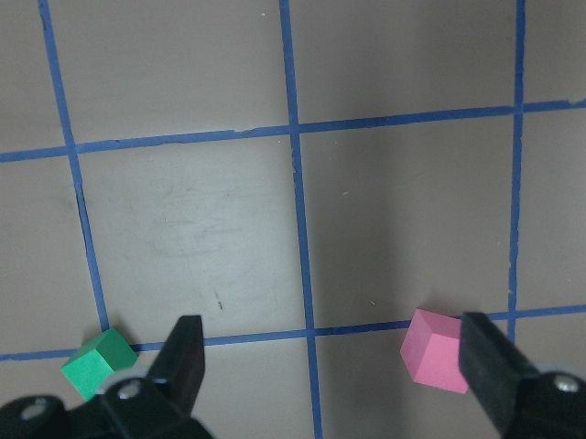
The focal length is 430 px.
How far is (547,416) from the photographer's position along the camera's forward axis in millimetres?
86

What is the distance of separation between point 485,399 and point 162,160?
406mm

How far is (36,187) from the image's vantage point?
0.461 metres

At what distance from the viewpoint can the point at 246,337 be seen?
0.504 metres

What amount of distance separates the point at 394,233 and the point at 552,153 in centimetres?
19.1

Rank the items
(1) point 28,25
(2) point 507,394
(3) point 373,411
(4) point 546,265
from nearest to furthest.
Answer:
(2) point 507,394, (1) point 28,25, (4) point 546,265, (3) point 373,411

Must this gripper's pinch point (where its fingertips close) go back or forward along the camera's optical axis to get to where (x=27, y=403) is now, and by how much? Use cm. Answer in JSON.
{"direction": "back", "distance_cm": 6.7}

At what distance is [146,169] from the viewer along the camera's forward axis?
1.506 ft

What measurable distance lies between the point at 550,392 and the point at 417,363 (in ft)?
1.252

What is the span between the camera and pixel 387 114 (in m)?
0.451

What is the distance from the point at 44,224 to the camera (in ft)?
1.542

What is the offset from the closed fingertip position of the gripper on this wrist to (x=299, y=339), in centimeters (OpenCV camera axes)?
(-1.2, 10.5, 34.6)

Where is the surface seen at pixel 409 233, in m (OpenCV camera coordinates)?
(0.122, 0.017, 0.479)

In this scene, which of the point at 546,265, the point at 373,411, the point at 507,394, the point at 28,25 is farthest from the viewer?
the point at 373,411

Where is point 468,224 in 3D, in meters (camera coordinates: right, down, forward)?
(0.188, 0.007, 0.478)

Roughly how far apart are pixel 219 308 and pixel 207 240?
0.082 meters

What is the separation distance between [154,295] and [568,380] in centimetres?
45.8

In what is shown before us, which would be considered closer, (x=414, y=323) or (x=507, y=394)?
(x=507, y=394)

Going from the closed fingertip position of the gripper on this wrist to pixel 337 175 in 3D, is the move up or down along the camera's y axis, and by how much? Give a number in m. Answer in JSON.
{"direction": "up", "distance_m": 0.085}

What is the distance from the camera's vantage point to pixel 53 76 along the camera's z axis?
43.6cm

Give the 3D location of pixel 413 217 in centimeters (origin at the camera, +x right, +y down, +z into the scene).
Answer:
(12.5, -0.1, 47.5)

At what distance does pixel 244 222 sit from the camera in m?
0.474

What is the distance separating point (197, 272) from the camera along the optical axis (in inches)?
19.11

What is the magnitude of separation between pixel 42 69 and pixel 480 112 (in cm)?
45.5

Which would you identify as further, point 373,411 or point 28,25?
point 373,411

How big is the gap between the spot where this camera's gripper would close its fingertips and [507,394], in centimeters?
6.5

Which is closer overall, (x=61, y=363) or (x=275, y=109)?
(x=275, y=109)
